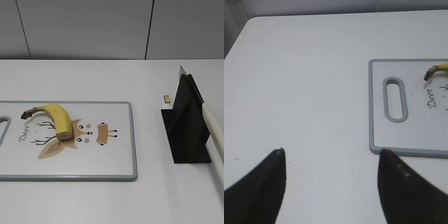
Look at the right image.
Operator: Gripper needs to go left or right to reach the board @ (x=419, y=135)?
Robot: right
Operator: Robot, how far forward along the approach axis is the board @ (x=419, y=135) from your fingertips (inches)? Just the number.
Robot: 9.2
